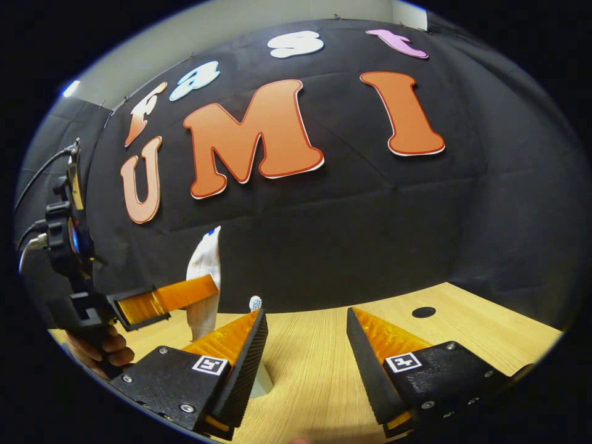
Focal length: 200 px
The surface at [456, 321] has a depth from the camera of 228 mm.
Measured from the camera, the surface at [350, 105] is 406 mm away.
In the real scene, the surface at [451, 134] and the surface at [350, 105] are separated by 285 mm, point to point.
The depth of the surface at [367, 271] is 453 mm.
The surface at [404, 110] is at a depth of 377 mm.
The estimated distance from the surface at [367, 271] to the surface at [299, 225] is 210 mm.
